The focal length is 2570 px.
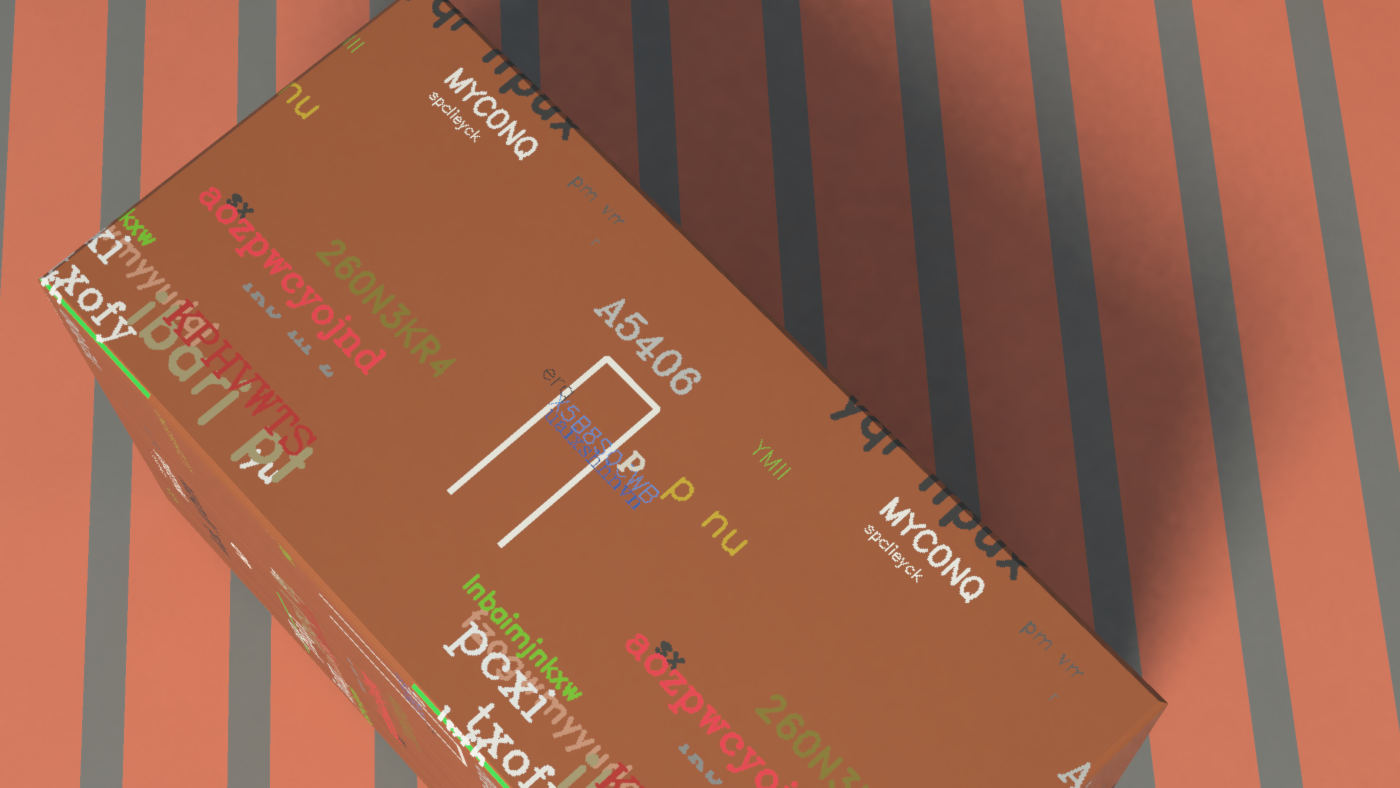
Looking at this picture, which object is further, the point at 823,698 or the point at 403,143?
the point at 403,143

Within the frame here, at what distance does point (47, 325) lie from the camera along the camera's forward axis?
364 mm

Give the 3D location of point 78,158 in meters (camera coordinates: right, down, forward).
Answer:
(-0.090, -0.034, 0.374)

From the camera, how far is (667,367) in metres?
0.28

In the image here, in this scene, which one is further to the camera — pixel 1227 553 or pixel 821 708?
pixel 1227 553

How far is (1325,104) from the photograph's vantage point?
376 millimetres

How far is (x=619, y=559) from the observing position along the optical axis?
0.27 metres

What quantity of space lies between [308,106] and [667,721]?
3.25 inches

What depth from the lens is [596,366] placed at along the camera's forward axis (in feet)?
0.92

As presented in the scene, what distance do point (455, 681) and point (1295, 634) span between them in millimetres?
132

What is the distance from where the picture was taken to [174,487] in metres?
0.33

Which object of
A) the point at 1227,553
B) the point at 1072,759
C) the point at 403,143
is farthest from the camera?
the point at 1227,553

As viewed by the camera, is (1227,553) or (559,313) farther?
(1227,553)

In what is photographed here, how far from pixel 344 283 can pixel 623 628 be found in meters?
0.05

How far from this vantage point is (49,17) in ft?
1.25

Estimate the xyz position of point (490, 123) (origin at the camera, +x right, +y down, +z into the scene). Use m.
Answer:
(-0.024, -0.031, 0.291)

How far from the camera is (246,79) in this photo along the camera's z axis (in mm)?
378

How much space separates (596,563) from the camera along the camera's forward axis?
27.2 centimetres

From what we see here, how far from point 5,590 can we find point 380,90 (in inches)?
4.00

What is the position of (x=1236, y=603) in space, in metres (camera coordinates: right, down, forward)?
(0.073, 0.028, 0.348)

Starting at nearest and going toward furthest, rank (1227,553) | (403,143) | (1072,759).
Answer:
(1072,759) → (403,143) → (1227,553)

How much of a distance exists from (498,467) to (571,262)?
0.083 ft
